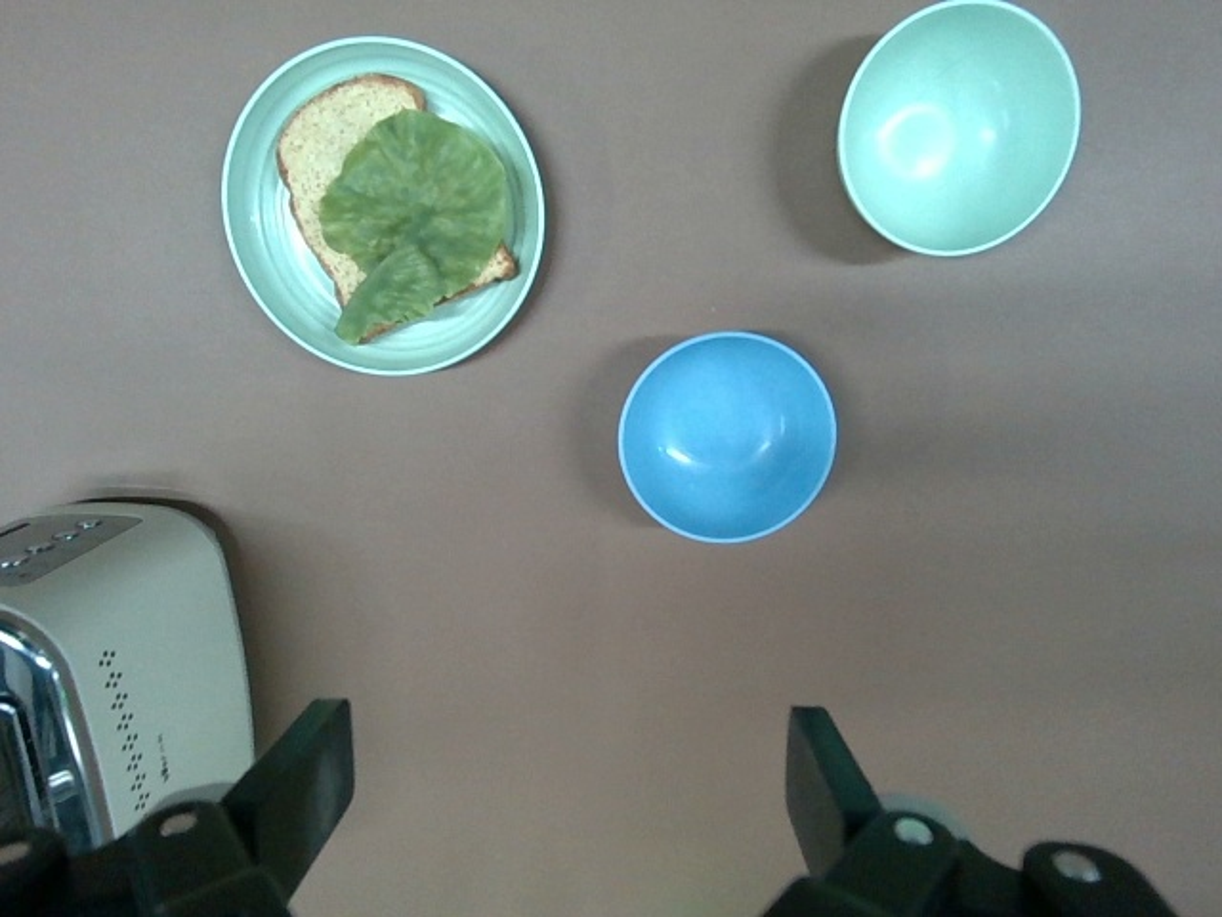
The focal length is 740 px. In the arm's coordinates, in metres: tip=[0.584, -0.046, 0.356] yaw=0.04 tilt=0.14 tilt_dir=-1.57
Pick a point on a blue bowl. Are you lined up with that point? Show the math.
Blue bowl: at (728, 421)
Spot straight below the gripper: (604, 439)
Gap right in the picture ~ 0.084 m
Gap up in the picture ~ 0.015 m
Picture right, in the arm's axes = (cos(yaw), sin(yaw)) = (cos(0.04), sin(0.04)) = (0.999, 0.040)
Picture up, in the arm's axes = (-sin(yaw), cos(yaw)) = (-0.040, 0.999)
Move = gap right * picture right + gap up * picture up = 0.084 * (0.999, 0.040) + 0.015 * (-0.040, 0.999) = (0.083, 0.018) m
Target = tip + move = (0.584, -0.046) + (0.083, 0.018) = (0.667, -0.028) m
Length of the move = sqrt(0.083**2 + 0.018**2) = 0.085 m
Lined up (within 0.02 m)? 0.085 >= 0.02, so no
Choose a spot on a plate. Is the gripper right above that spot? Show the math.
Plate: at (291, 287)
Spot straight below the gripper: (604, 439)
Gap right in the picture ~ -0.198 m
Gap up in the picture ~ 0.108 m
Picture right, in the arm's axes = (cos(yaw), sin(yaw)) = (cos(0.04), sin(0.04)) = (0.999, 0.040)
Picture up, in the arm's axes = (-sin(yaw), cos(yaw)) = (-0.040, 0.999)
Move = gap right * picture right + gap up * picture up = -0.198 * (0.999, 0.040) + 0.108 * (-0.040, 0.999) = (-0.202, 0.100) m
Target = tip + move = (0.584, -0.046) + (-0.202, 0.100) = (0.382, 0.054) m
Length of the move = sqrt((-0.202)**2 + 0.100**2) = 0.225 m
Lined up (within 0.02 m)? 0.225 >= 0.02, so no
